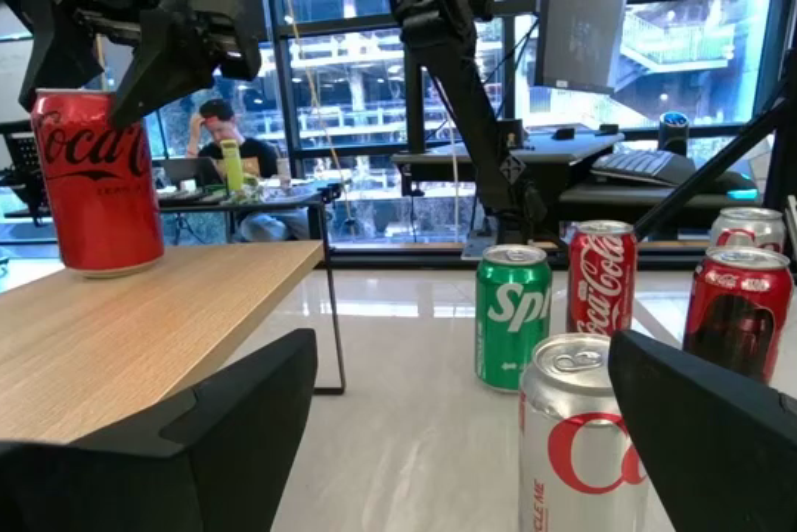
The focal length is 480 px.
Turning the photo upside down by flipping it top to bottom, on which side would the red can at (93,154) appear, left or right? left
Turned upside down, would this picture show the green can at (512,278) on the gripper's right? no
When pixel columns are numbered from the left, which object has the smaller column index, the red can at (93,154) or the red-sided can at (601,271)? the red can
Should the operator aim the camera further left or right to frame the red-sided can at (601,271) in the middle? right
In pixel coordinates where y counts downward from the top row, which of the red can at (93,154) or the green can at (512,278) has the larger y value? the green can
